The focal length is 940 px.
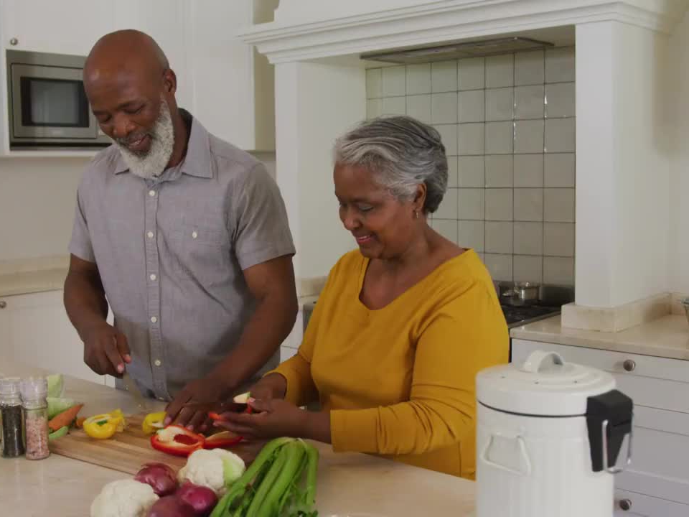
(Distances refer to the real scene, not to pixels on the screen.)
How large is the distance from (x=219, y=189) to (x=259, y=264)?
7.8 inches

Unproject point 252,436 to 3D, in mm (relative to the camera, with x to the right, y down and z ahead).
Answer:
(-161, 313, 1644)

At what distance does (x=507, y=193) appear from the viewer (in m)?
3.69

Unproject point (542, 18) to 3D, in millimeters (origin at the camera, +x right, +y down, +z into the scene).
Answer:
(625, -756, 2972)

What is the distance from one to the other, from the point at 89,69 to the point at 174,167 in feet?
1.00

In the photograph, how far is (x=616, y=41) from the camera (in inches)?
113

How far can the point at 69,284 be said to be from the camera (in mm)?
2369

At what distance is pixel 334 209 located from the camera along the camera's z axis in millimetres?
3942

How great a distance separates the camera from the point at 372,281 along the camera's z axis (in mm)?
1893

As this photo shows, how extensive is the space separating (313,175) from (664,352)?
1.64m

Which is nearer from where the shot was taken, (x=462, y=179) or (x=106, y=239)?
(x=106, y=239)

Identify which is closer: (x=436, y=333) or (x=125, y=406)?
(x=436, y=333)

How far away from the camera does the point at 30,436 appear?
1725 mm

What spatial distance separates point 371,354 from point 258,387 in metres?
0.25

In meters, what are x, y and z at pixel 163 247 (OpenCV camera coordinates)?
(-0.43, -0.03, 2.20)

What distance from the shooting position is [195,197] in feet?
7.14

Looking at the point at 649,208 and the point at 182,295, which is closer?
the point at 182,295

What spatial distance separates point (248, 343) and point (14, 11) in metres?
2.42

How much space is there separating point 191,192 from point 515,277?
1.86 m

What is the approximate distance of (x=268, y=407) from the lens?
1628 millimetres

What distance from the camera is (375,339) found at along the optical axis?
5.83 ft

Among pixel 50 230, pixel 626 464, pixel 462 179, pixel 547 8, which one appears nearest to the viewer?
pixel 626 464

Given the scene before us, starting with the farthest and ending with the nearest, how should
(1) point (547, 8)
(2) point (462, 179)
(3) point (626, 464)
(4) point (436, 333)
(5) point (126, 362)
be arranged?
(2) point (462, 179), (1) point (547, 8), (5) point (126, 362), (4) point (436, 333), (3) point (626, 464)
